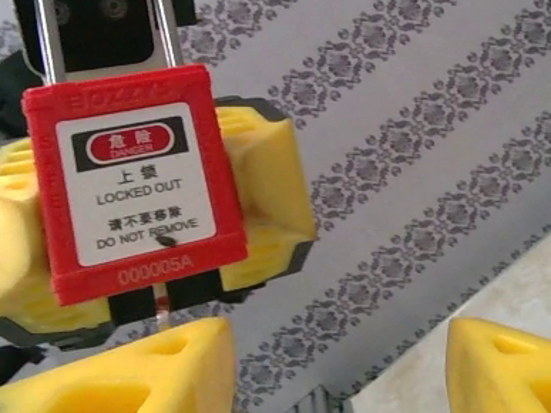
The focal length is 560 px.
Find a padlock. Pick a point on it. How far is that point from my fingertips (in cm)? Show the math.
Where the fingertips would meet: pixel (341, 345), depth ≈ 9.3 cm
Padlock: pixel (140, 202), depth ≈ 11.6 cm
Ahead = object depth − fingertip depth = 11.6 − 9.3 = 2.3 cm
Right of the fingertips ≈ -4.2 cm
Down from the fingertips ≈ -2.1 cm
Distance = √(ahead² + right² + down²) = √(2.3² + (-4.2)² + (-2.1)²) = 5.2 cm
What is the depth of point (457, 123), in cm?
77.7
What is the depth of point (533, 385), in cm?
6.9
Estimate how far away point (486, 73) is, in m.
0.773
